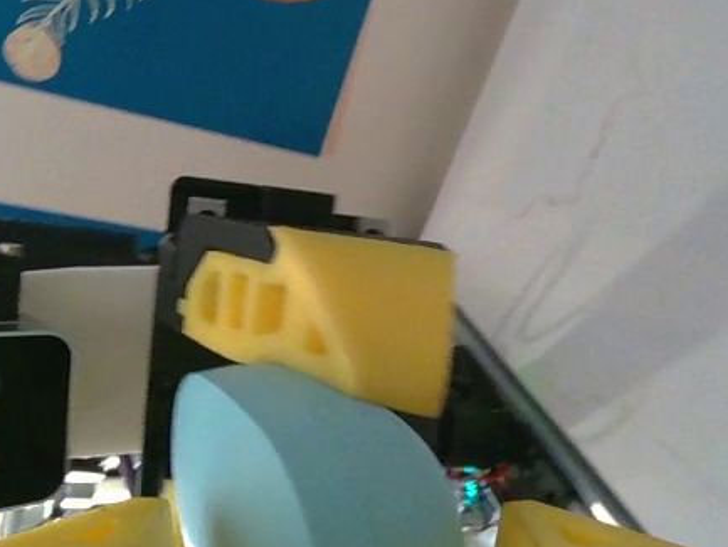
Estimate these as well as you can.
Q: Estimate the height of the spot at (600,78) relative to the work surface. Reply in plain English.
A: The spot at (600,78) is 0 mm above the work surface.
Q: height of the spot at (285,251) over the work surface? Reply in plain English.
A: Measured up from the work surface, the spot at (285,251) is at 350 mm.
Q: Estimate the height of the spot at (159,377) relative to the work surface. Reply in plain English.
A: Relative to the work surface, the height of the spot at (159,377) is 358 mm.
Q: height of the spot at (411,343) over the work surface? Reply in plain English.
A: Relative to the work surface, the height of the spot at (411,343) is 332 mm.
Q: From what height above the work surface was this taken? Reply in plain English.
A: The camera is 387 mm above the work surface.
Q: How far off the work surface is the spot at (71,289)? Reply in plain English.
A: Relative to the work surface, the height of the spot at (71,289) is 381 mm.
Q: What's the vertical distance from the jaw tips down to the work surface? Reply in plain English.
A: The tool tip's height over the work surface is 344 mm.
